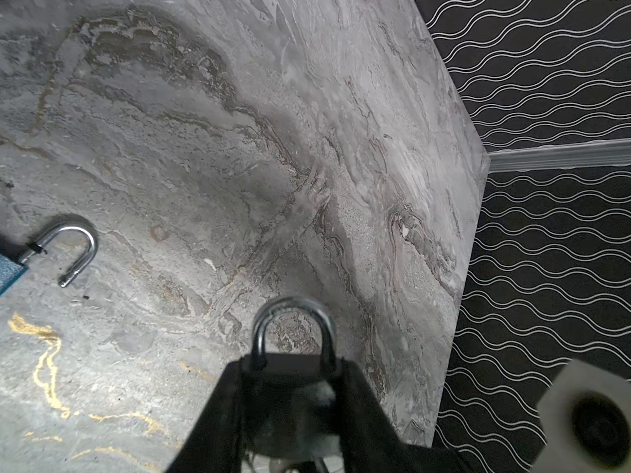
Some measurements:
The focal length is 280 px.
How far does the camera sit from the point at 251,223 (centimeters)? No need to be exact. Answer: around 27 centimeters
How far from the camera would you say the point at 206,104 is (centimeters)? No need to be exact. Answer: around 23 centimeters
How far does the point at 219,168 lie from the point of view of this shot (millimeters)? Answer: around 245 millimeters
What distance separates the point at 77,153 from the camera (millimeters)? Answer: around 174 millimeters
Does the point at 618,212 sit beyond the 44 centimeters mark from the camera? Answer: yes
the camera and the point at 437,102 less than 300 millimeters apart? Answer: no
